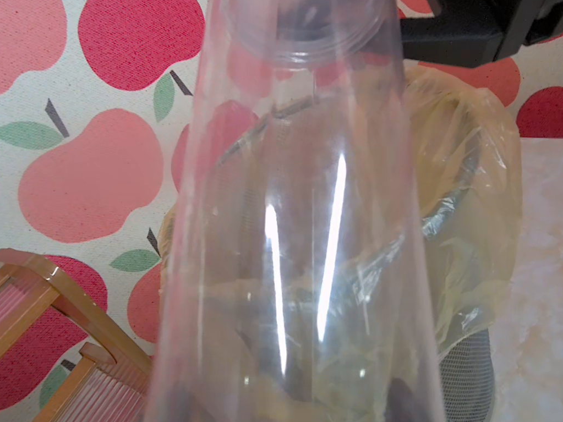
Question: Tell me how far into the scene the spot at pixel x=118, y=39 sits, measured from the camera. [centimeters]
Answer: Approximately 48.7 centimeters

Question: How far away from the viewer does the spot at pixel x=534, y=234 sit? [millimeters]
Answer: Approximately 458 millimeters

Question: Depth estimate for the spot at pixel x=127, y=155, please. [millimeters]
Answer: Approximately 513 millimeters

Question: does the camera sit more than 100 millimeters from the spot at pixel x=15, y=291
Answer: Yep

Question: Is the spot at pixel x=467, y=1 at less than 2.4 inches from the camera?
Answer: Nope

